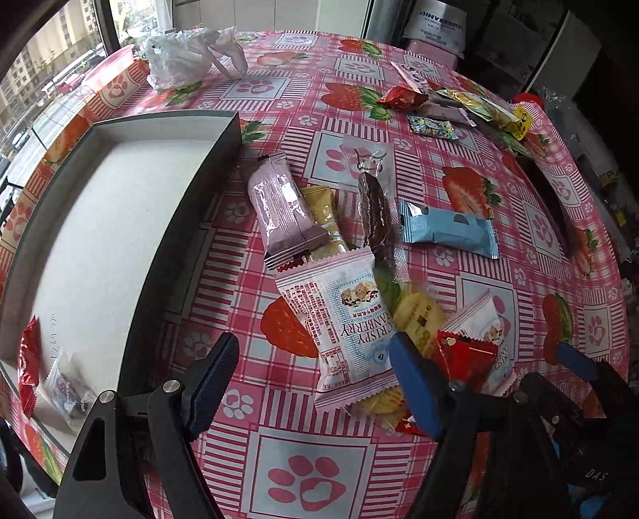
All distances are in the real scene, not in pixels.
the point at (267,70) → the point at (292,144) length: 7 in
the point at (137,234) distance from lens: 6 in
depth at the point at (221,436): 4 in
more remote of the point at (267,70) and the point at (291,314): The point at (267,70)
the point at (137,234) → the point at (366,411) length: 8 in
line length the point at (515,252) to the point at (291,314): 8 in
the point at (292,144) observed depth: 7 in
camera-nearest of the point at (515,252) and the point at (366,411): The point at (366,411)
